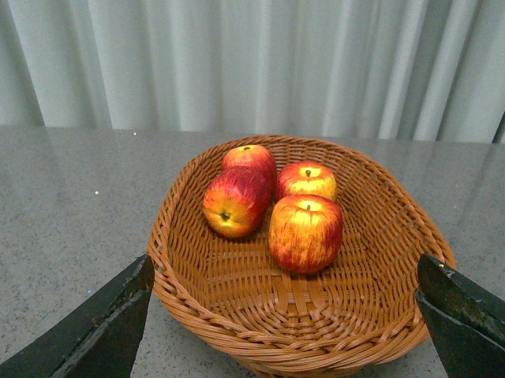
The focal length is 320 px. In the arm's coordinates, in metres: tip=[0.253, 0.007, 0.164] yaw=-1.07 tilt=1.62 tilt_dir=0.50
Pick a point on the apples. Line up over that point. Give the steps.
Apples: pixel (305, 233)
Spot straight below the gripper: below the picture
Offset right in the picture ≈ 0.038 m
Offset up in the picture ≈ 0.132 m
Picture right, in the arm's axes = (cos(yaw), sin(yaw)) = (cos(-1.07), sin(-1.07)) = (0.480, -0.877)
Picture up, in the arm's axes = (-sin(yaw), cos(yaw)) = (0.877, 0.480)
Move = offset right × picture right + offset up × picture up = 0.038 × (0.480, -0.877) + 0.132 × (0.877, 0.480) = (0.134, 0.030) m
Target = tip + move = (0.253, 0.007) + (0.134, 0.030) = (0.387, 0.037) m
Distance to move = √(0.134² + 0.030²) = 0.137 m
Lined up before moving (within 0.02 m)? 0.137 ≥ 0.02, so no
